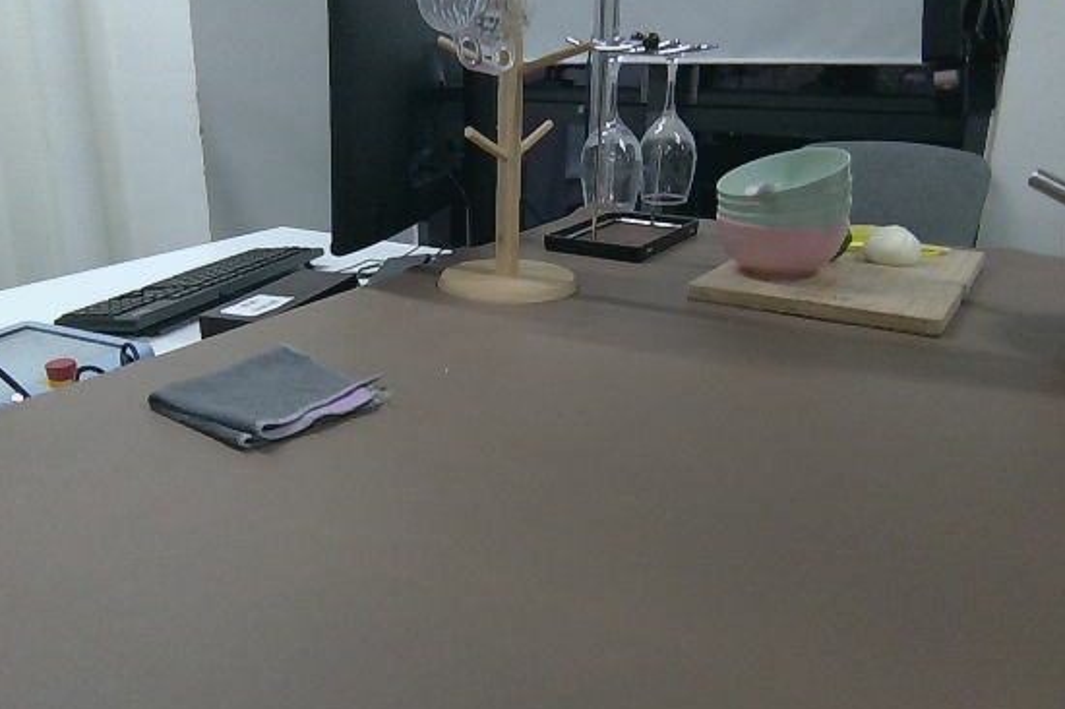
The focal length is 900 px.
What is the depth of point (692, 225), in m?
1.219
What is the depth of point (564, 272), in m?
0.977
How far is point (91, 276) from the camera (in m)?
1.418
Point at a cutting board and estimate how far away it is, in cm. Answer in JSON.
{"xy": [916, 299], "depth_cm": 85.6}
